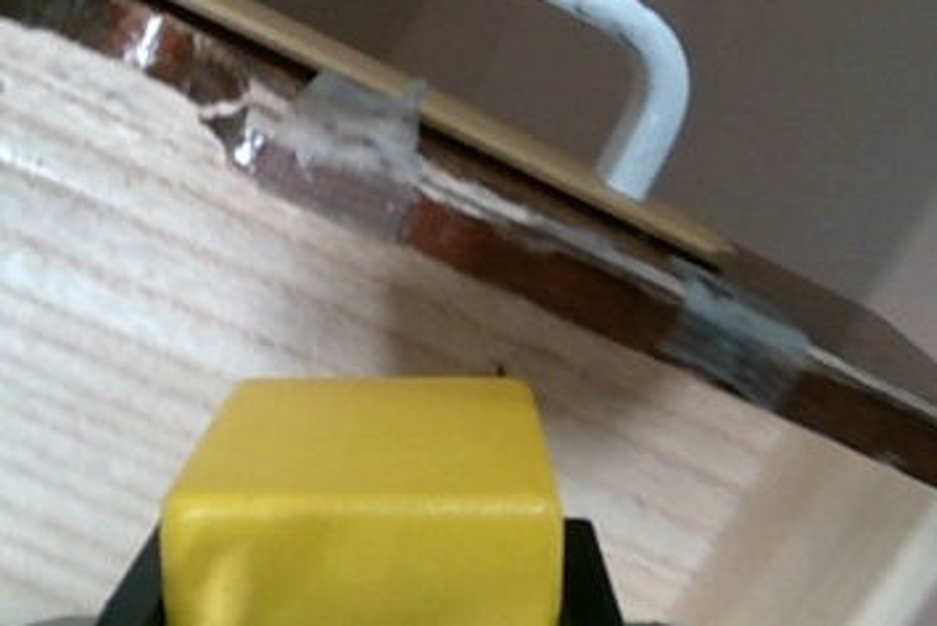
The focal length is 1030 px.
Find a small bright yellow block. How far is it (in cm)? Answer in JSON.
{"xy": [357, 526], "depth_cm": 12.5}
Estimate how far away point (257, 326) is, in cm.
21.2
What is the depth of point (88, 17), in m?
0.138
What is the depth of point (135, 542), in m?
0.225
